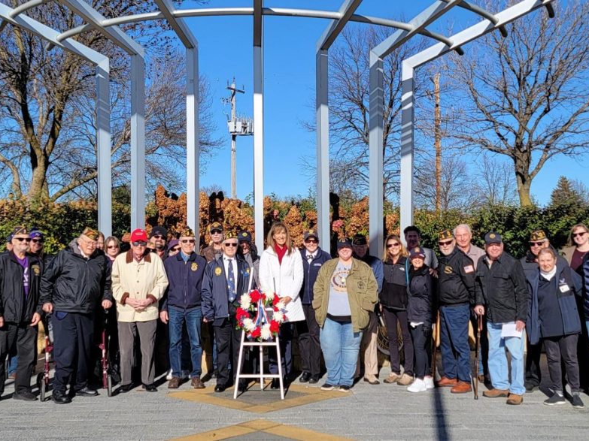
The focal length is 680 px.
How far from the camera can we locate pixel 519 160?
24218mm

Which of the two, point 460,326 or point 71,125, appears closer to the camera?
point 460,326

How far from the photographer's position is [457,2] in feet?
26.0

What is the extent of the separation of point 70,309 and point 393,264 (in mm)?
3746

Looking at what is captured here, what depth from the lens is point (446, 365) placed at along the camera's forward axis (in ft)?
26.2

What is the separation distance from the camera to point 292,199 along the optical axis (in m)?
15.4

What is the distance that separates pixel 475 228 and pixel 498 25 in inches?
167

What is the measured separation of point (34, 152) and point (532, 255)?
1671 cm

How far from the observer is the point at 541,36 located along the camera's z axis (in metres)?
22.8

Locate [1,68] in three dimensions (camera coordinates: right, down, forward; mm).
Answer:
(-8034, -4171, 18510)

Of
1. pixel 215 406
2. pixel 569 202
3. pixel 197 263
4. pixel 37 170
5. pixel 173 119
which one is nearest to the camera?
pixel 215 406

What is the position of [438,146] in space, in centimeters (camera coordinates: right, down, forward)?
(516, -264, 2448)

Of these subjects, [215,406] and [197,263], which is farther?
[197,263]

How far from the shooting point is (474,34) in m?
9.37

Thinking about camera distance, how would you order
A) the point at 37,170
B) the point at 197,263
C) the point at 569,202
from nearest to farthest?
the point at 197,263
the point at 569,202
the point at 37,170

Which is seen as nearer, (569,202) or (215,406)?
(215,406)

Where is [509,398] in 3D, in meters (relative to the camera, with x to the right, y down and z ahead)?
(2.21, 1.83, 7.04)

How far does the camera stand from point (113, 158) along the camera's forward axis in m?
24.5

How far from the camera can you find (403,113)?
34.1ft

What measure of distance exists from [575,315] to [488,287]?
883 millimetres

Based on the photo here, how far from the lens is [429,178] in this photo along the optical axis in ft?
96.3

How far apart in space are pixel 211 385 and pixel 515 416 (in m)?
3.46

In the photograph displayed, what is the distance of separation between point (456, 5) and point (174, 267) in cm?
456
